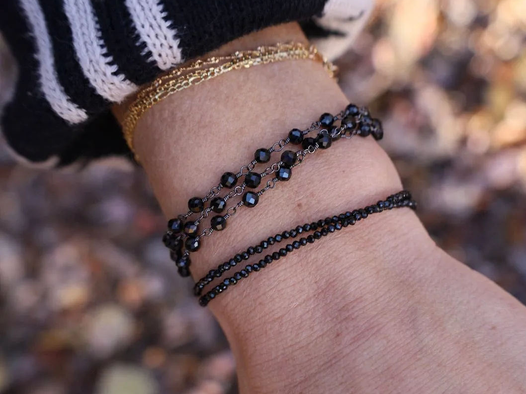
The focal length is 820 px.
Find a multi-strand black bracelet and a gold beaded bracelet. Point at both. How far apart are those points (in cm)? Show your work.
Multi-strand black bracelet: at (252, 179), depth ≈ 18.8 cm
Gold beaded bracelet: at (212, 71), depth ≈ 19.4 cm
Gap in the image plane ≈ 2.7 cm
Depth gap = 19.4 - 18.8 = 0.6 cm
Straight-line distance = sqrt(gap in the image plane^2 + depth gap^2) = sqrt(2.7^2 + 0.6^2) = 2.8 cm
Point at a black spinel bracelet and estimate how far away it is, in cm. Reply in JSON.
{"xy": [294, 246], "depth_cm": 18.7}
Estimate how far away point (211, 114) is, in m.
0.193
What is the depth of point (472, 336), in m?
0.188
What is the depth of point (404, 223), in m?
0.201
